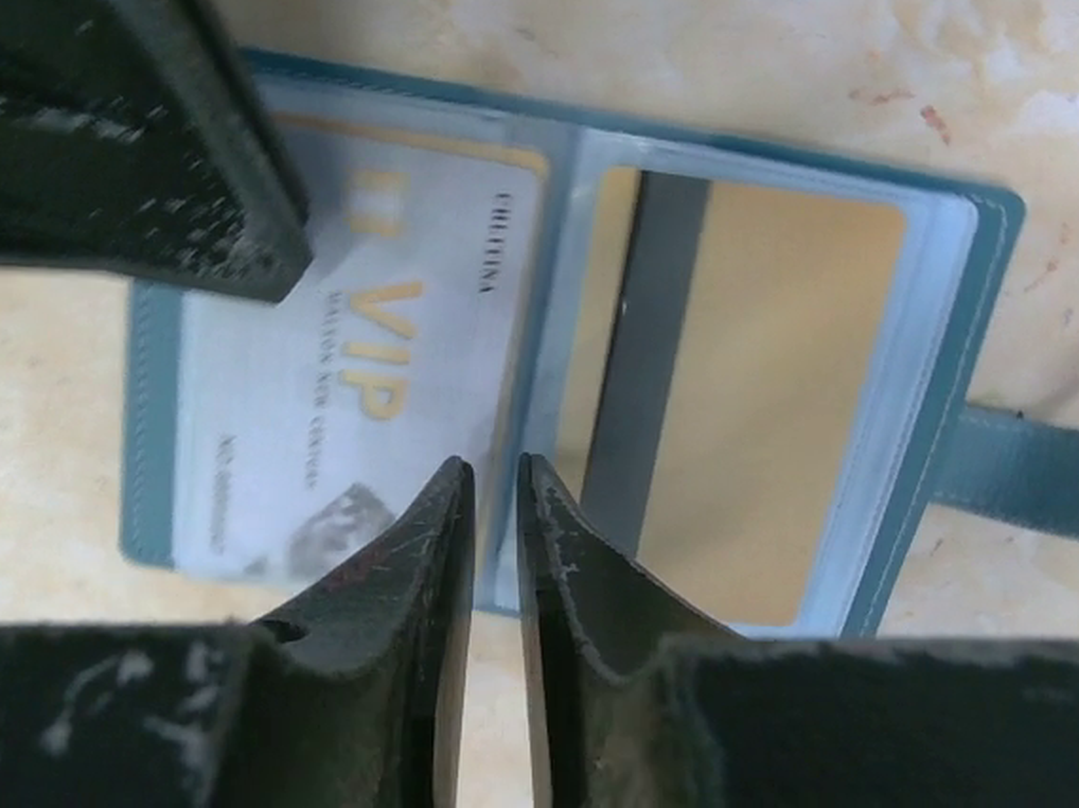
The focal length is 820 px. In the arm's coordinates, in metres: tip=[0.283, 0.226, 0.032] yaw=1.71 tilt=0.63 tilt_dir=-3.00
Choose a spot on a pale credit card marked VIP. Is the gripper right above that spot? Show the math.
Pale credit card marked VIP: at (339, 392)
Spot straight below the gripper: (496, 459)
Offset right in the image: about -0.029 m
Offset up in the image: about 0.013 m
Image right, in the arm's axes = (cos(yaw), sin(yaw)) = (cos(1.71), sin(1.71)) = (-0.139, 0.990)
Image up, in the arm's axes = (-sin(yaw), cos(yaw)) = (-0.990, -0.139)
Move = offset right * image right + offset up * image up = -0.029 * (-0.139, 0.990) + 0.013 * (-0.990, -0.139) = (-0.009, -0.031) m
Target = tip + move = (0.283, 0.226) + (-0.009, -0.031) = (0.274, 0.195) m
Length of the move = sqrt((-0.009)^2 + (-0.031)^2) = 0.032 m
Lined up (within 0.02 m)? 0.032 >= 0.02, so no
